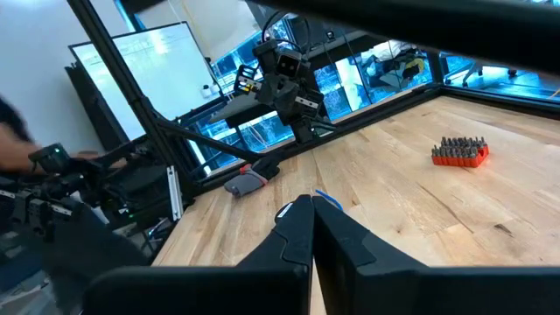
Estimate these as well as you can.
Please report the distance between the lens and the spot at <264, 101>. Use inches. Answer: around 22.5 inches
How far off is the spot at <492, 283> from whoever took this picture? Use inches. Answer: around 1.4 inches
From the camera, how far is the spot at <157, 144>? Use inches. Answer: around 29.4 inches
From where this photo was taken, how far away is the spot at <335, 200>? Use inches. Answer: around 18.7 inches
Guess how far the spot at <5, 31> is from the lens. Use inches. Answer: around 99.9 inches
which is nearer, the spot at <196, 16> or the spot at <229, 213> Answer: the spot at <229, 213>
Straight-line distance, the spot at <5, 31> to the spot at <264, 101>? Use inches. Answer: around 131.2 inches
